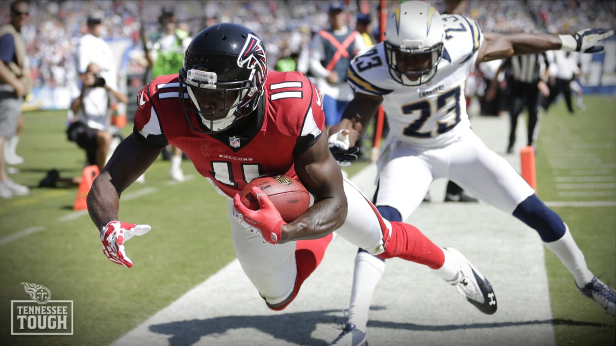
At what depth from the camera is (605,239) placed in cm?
473

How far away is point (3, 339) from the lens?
3.02 metres

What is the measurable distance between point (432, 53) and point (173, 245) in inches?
107

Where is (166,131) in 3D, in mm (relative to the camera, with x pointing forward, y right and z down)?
(2553, -598, -174)

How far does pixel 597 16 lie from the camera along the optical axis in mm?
28859

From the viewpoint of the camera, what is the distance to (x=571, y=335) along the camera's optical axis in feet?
9.80

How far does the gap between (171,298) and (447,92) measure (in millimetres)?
2054

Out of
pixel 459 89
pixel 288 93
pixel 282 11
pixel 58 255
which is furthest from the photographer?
pixel 282 11

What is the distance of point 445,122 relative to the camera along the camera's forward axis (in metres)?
3.51

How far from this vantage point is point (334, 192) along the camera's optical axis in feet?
8.27

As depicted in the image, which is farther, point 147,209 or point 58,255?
point 147,209

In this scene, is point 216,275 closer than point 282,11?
Yes

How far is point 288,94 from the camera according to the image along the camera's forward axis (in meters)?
2.50

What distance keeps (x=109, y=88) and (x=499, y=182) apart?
17.2ft

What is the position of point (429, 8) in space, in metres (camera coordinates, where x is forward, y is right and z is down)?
(3.36, 0.68, -0.92)

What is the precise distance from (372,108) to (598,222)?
2.95 m

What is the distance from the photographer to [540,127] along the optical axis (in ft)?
50.1

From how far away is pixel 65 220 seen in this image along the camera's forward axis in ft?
19.1

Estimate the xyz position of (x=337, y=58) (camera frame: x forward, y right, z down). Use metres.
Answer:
(7.68, 0.38, -1.45)

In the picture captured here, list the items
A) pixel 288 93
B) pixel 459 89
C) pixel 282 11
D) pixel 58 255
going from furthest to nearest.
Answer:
pixel 282 11 > pixel 58 255 > pixel 459 89 > pixel 288 93

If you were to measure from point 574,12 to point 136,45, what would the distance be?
2326cm

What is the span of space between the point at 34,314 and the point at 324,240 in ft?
5.45
